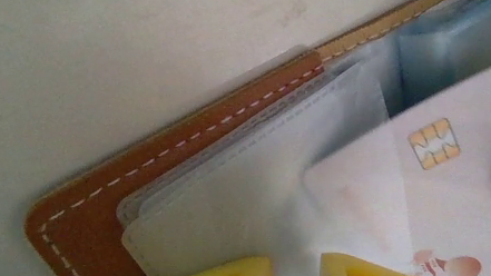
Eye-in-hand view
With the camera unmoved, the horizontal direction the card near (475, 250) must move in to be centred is left.
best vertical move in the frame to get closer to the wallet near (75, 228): up
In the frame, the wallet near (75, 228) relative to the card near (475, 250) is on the left.
